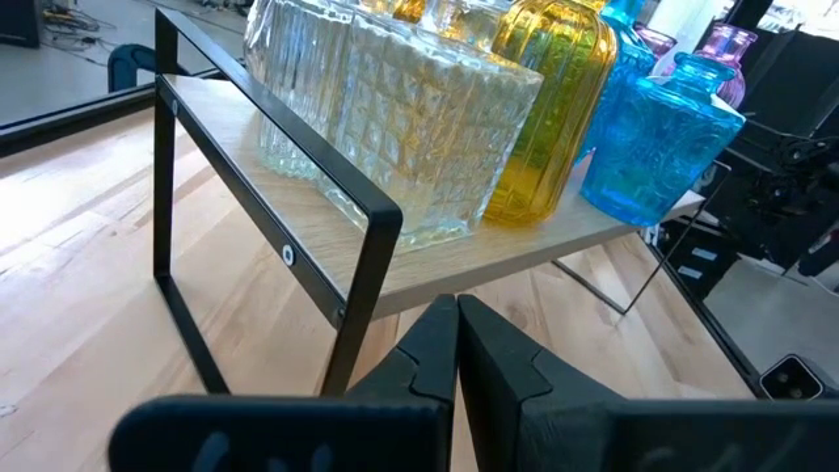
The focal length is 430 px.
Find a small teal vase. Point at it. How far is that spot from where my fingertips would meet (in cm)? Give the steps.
Where the fingertips would meet: pixel (461, 313), depth ~ 11.0 cm
Small teal vase: pixel (674, 125), depth ~ 24.0 cm
Forward = object depth - fingertip depth = 24.0 - 11.0 = 13.0 cm
Right of the fingertips ~ 13.3 cm
Down from the fingertips ~ -8.4 cm
Distance = sqrt(forward**2 + right**2 + down**2) = sqrt(13.0**2 + 13.3**2 + (-8.4)**2) = 20.4 cm
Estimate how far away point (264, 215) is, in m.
0.155
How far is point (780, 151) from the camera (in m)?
0.737
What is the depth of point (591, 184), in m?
0.281
